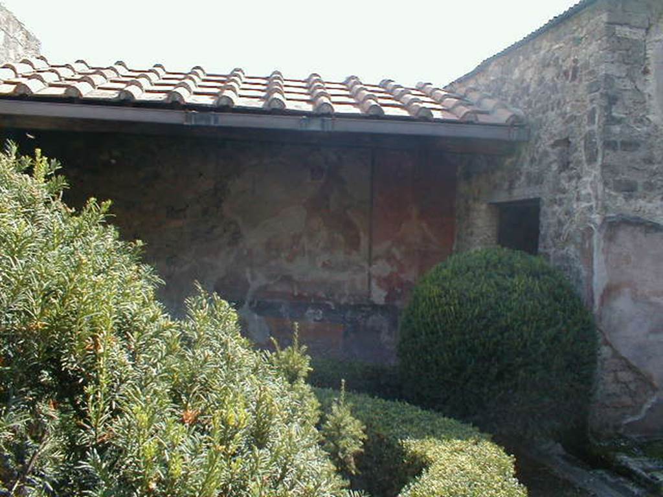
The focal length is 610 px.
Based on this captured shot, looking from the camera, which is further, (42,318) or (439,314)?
(439,314)

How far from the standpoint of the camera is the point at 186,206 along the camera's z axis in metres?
6.60

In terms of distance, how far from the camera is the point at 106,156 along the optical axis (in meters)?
6.45

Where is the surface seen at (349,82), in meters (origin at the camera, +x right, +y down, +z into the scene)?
(0.21, -1.95, 7.13)

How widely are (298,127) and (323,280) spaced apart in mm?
2082

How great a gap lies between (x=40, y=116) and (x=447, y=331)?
370cm

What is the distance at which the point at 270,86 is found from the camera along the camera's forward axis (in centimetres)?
618

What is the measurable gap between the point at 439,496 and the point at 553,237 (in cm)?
317

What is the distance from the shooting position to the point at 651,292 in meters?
4.77

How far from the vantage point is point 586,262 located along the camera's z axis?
4.77 metres

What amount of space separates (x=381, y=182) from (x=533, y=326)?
2.99 meters

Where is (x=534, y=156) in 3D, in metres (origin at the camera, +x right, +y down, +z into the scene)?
(1.86, -0.84, 5.58)

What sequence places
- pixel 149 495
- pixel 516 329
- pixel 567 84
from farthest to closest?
pixel 567 84 > pixel 516 329 > pixel 149 495

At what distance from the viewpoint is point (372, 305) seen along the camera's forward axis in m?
6.80

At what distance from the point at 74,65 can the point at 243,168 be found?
2.15m

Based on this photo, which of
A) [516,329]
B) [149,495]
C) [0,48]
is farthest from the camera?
[0,48]

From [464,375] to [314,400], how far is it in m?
1.96

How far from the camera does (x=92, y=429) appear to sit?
1546mm

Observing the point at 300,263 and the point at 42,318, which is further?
the point at 300,263

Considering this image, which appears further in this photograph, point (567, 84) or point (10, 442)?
point (567, 84)

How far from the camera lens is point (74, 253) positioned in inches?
73.6

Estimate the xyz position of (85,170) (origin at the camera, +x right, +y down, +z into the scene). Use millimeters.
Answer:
(-2586, -821, 6406)

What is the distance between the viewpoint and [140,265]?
2.30 metres
